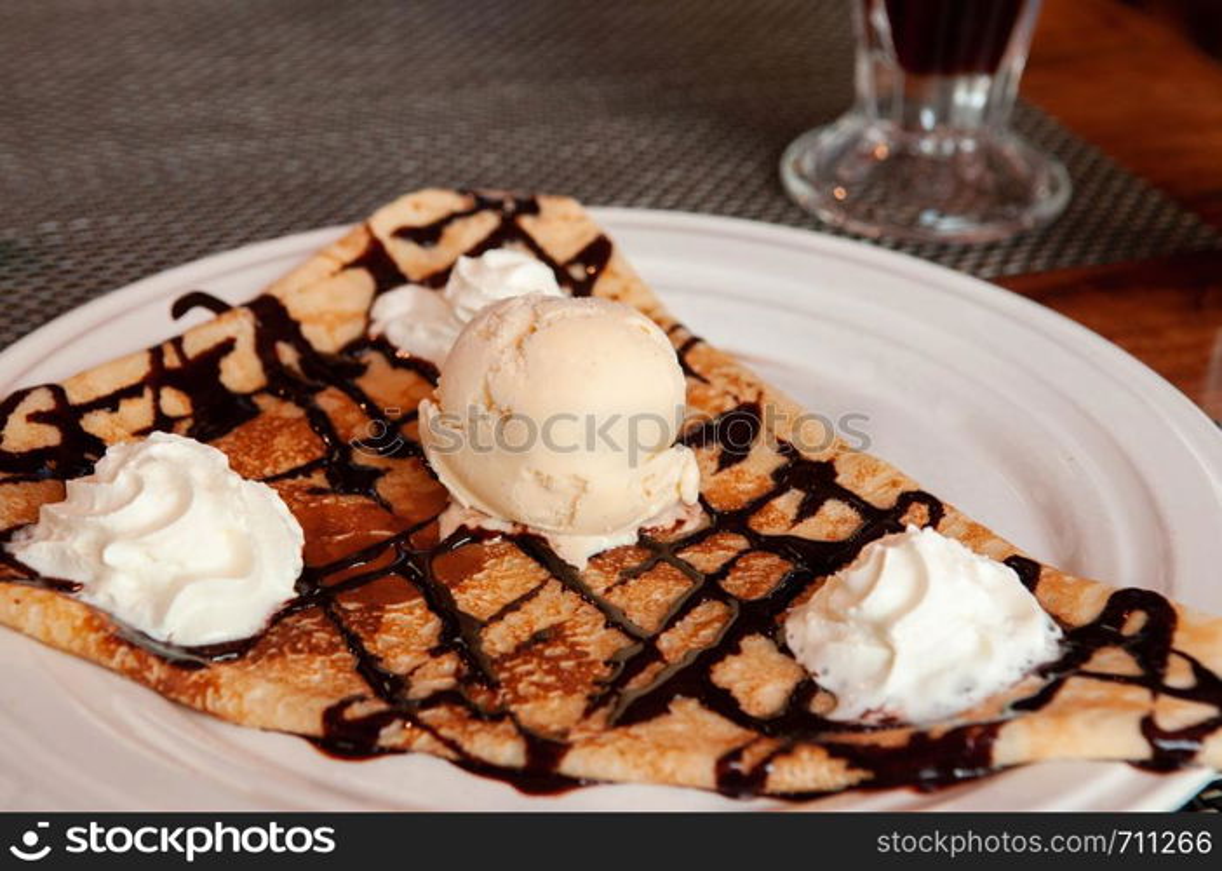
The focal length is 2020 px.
Q: For a 1 inch opening, is the whipped cream dollop seen at (171, 544) narrow enough? Answer yes or no.
A: no
Q: In the real world, how wide is the vanilla ice cream scoop seen at (563, 424) in inches? Tell me briefly.
A: roughly 2 inches
Q: How far is the vanilla ice cream scoop seen at (563, 424) to the whipped cream dollop seen at (171, 544) in inches? Tell me briefly.
A: About 3 inches apart.
